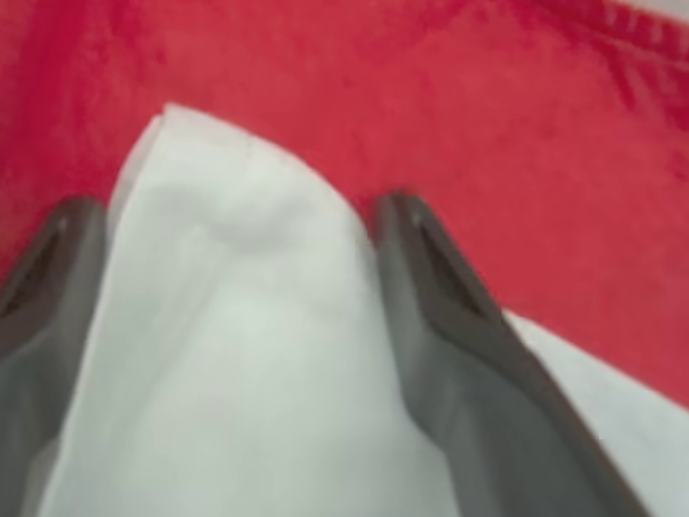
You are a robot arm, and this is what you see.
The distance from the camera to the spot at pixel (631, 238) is 11.3 centimeters.
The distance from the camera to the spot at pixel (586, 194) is 11.4 centimeters.
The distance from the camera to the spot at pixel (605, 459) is 7.6 centimeters.
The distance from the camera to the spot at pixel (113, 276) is 9.3 centimeters.
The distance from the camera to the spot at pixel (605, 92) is 11.8 centimeters.
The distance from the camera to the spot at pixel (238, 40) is 10.7 centimeters.
